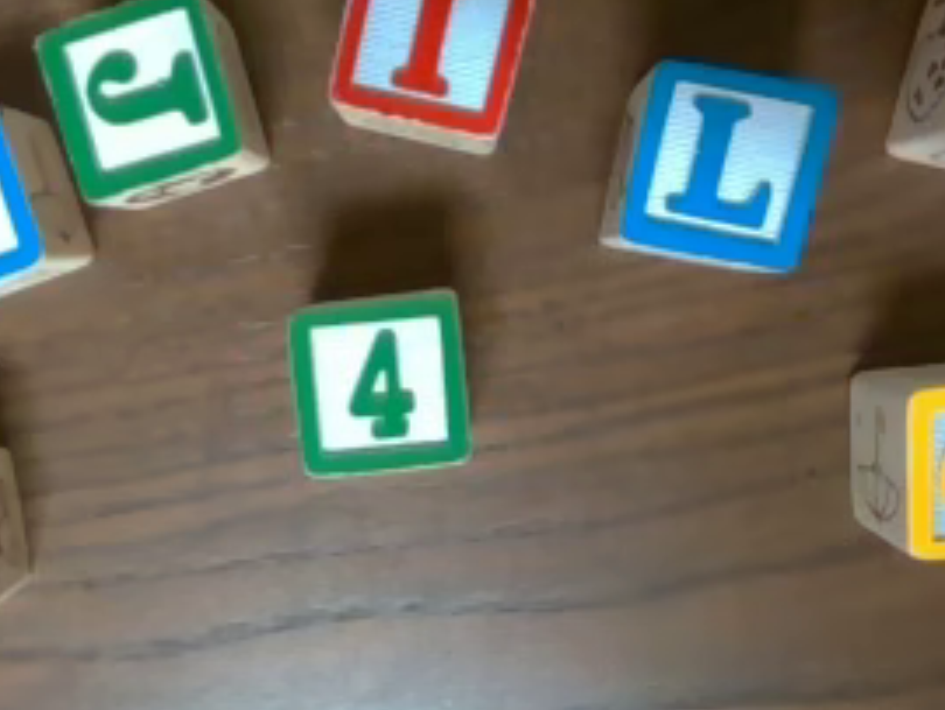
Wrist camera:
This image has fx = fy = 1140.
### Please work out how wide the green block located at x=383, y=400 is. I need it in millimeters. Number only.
30

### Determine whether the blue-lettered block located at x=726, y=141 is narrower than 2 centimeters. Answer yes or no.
no

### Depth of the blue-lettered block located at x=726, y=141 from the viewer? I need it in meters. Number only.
0.19

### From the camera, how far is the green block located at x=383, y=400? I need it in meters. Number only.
0.20

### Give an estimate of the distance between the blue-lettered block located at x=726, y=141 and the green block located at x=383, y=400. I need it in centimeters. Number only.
7

